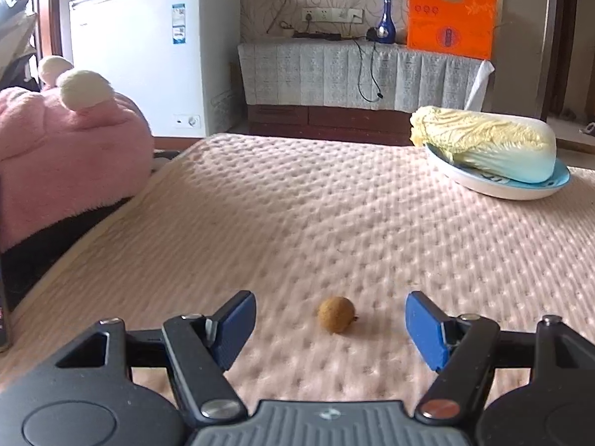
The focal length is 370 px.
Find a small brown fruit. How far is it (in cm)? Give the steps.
Pixel: (336, 315)
Edge pixels: (317, 315), (356, 315)
Size in pixels = 356 - 317 = 39 px
Real size ≈ 2.6 cm
Distance = focal length · real size / size in pixels = 370 · 2.6 / 39 = 24.7 cm
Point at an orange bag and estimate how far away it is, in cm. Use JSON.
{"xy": [452, 17], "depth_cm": 147.2}
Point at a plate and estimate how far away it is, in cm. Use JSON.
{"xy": [496, 186], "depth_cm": 38.8}
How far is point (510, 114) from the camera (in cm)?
202.1
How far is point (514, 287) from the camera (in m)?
0.28
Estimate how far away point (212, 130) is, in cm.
179.2
